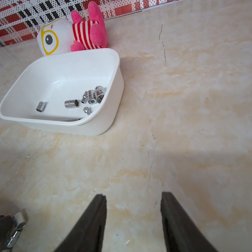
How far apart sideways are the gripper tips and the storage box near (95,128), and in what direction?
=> left 6.2 centimetres
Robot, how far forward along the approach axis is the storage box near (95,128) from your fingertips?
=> 14.5 centimetres
